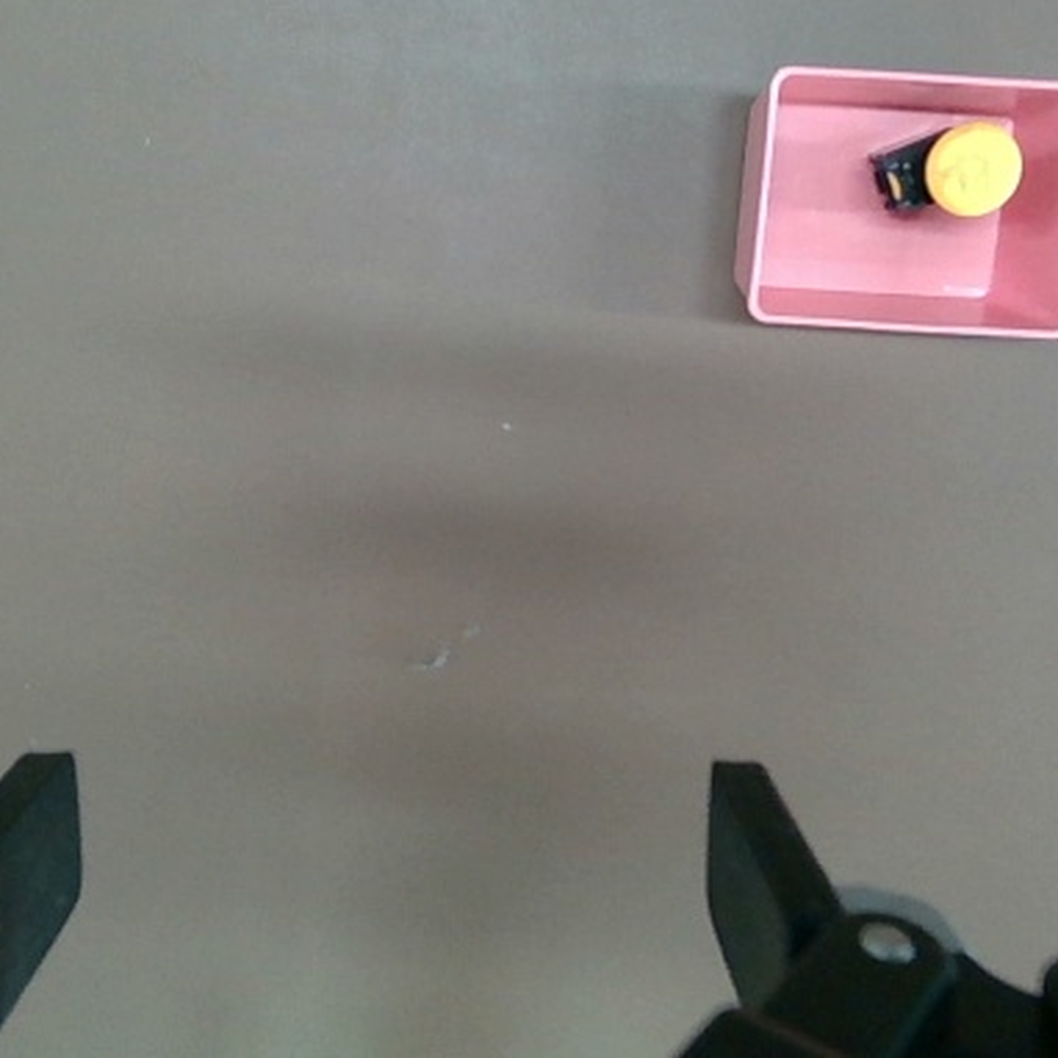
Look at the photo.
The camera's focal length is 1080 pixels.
Q: Quick check: width of the yellow button @ column 970, row 173? Tell me briefly.
A: 39 mm or so.
Q: Need depth of the yellow button @ column 970, row 173 from the camera. Tell me briefly.
A: Roughly 445 mm from the viewpoint.
